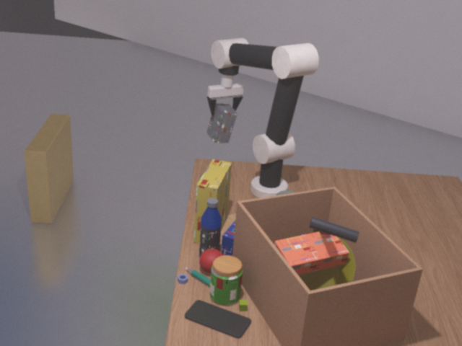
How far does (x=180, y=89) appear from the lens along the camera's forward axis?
16.386 feet

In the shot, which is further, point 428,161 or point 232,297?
point 428,161

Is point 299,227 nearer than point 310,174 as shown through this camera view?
Yes

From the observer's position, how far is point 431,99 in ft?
14.875

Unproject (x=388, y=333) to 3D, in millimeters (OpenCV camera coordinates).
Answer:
(381, 387, 1508)

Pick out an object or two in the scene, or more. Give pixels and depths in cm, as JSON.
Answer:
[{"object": "bottle", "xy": [210, 227], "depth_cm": 172.6}]

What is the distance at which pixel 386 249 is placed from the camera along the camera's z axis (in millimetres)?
1554

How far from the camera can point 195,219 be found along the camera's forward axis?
5.965 ft

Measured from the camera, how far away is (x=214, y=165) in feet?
6.158

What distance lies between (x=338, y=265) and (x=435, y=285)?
0.350 meters

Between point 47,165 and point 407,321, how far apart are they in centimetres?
203.5

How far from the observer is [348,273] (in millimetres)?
1554

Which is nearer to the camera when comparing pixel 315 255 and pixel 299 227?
pixel 315 255

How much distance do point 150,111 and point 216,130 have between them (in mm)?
2298

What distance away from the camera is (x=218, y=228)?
1.737 m

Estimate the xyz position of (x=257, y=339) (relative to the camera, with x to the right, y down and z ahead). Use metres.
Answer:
(0.064, 0.404, 1.519)

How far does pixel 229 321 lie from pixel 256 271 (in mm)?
141

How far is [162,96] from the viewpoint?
4816mm
